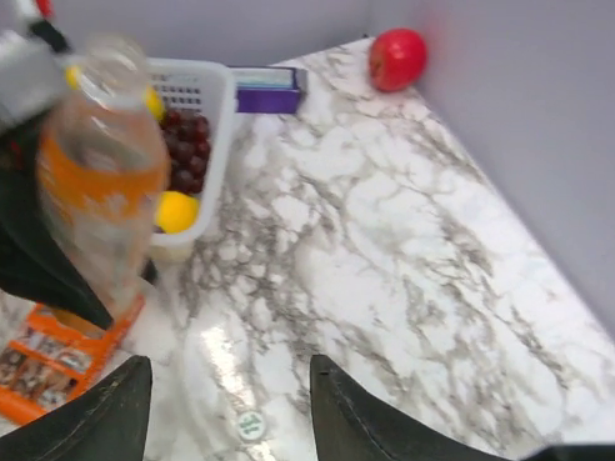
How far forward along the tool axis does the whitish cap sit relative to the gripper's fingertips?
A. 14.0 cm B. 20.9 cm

A.

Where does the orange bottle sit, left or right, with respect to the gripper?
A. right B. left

B.

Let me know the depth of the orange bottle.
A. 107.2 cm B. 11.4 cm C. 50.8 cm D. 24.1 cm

D.

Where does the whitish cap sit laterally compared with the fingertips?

0.7 cm right

